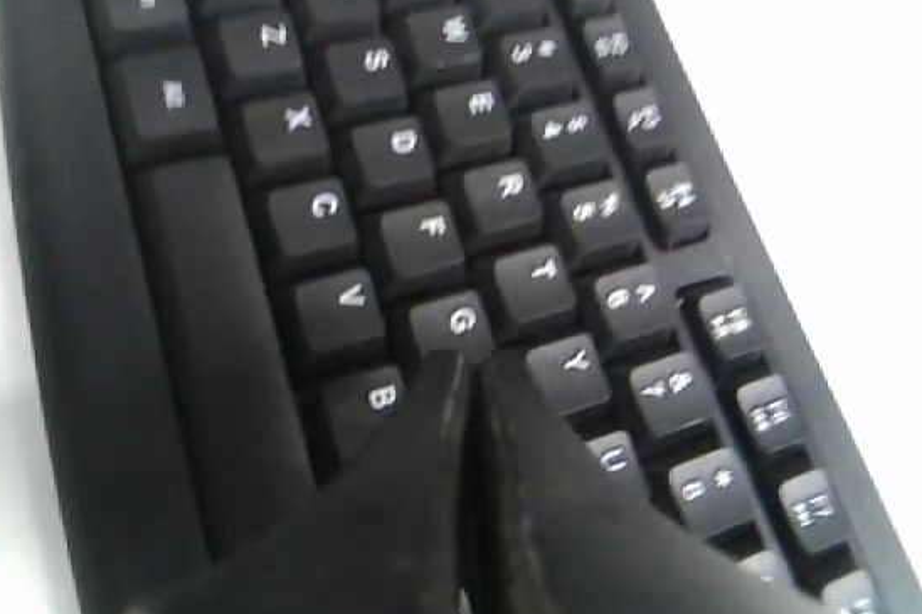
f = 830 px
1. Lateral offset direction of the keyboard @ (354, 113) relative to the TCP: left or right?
Left.
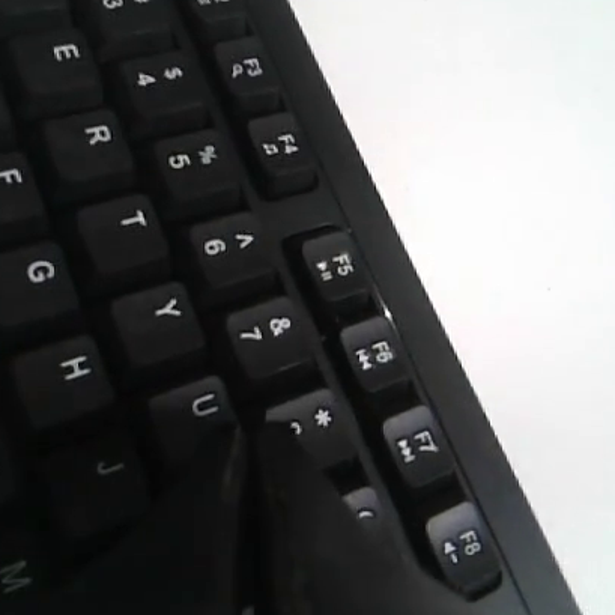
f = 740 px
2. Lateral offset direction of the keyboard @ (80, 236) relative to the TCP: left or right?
Left.
